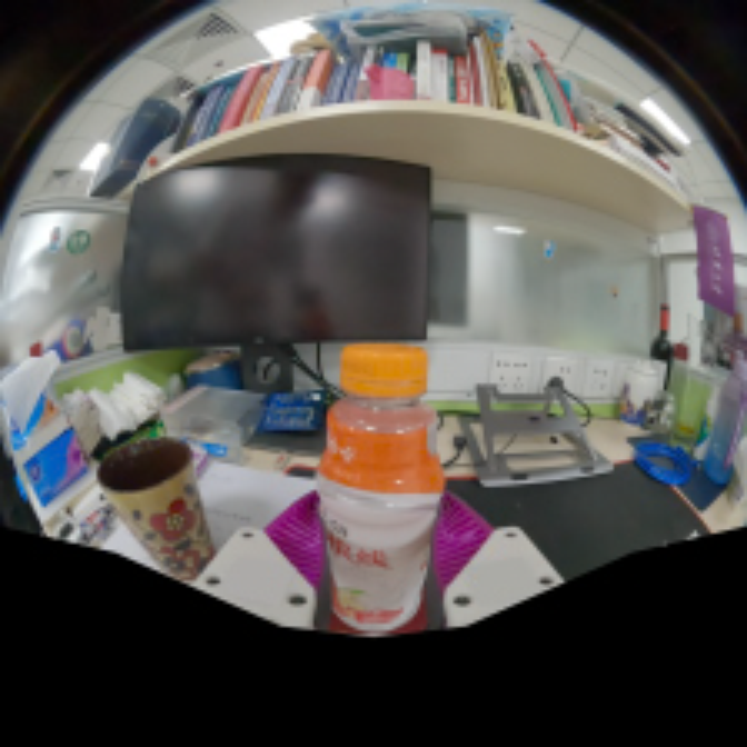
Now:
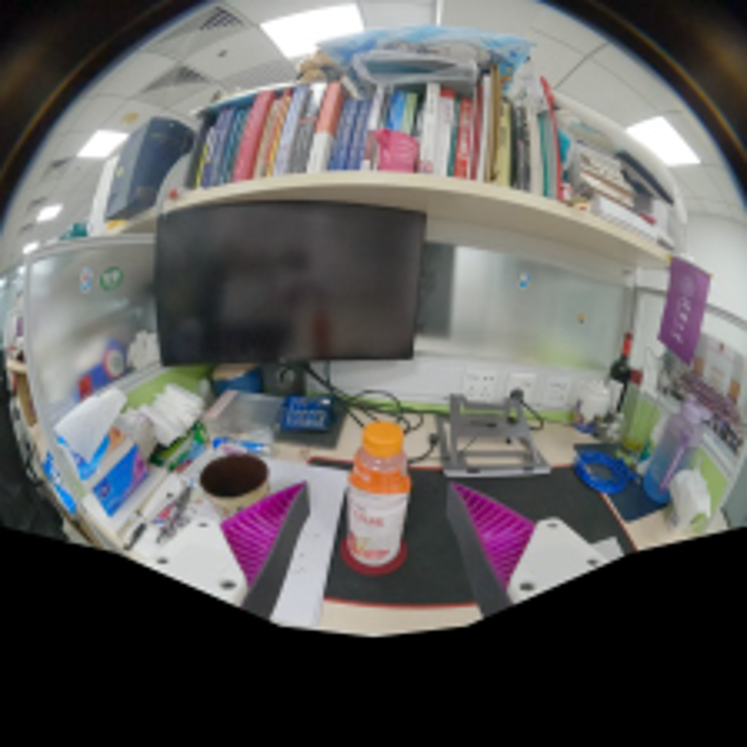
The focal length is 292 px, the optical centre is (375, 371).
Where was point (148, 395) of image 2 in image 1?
[106, 382]
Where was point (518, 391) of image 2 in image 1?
[557, 379]
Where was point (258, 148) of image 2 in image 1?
[245, 112]
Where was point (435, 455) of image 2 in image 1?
[464, 461]
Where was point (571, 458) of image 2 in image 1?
[629, 453]
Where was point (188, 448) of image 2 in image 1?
hidden
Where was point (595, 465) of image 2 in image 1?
[655, 456]
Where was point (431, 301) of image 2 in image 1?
[445, 275]
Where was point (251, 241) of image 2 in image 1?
[229, 199]
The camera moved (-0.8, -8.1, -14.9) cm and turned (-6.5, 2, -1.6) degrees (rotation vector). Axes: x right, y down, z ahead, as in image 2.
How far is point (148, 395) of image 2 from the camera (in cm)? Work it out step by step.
Same point in image 1: (106, 382)
Lens distortion: too large to triangulate
Depth ≈ 46.1 cm
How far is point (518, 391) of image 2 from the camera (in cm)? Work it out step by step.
Same point in image 1: (557, 379)
Lens distortion: too large to triangulate
Depth ≈ 66.8 cm
